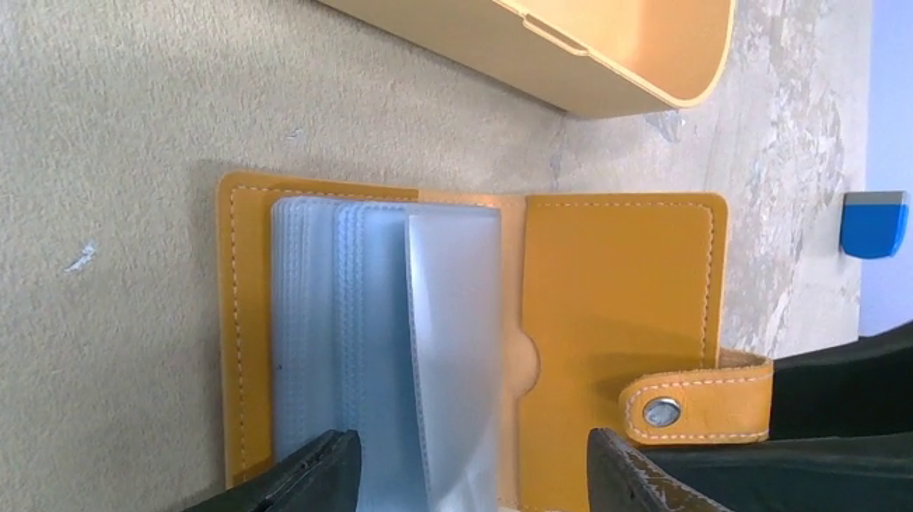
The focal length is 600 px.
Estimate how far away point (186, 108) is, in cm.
12.8
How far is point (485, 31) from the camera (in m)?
0.148
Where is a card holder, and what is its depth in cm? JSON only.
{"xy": [387, 266], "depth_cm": 13.6}
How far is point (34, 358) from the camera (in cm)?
11.4
